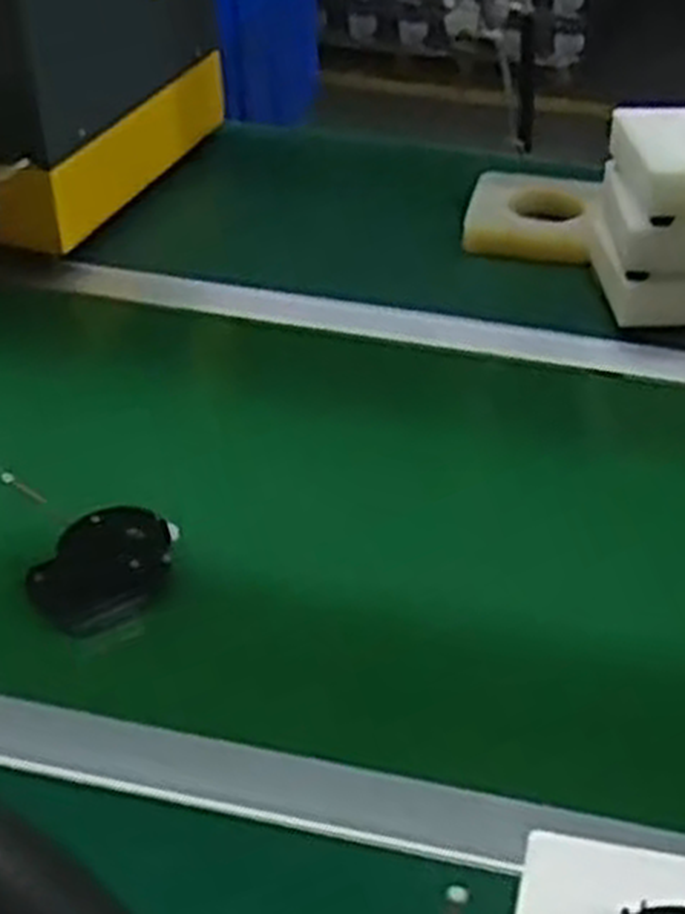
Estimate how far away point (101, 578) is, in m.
0.673
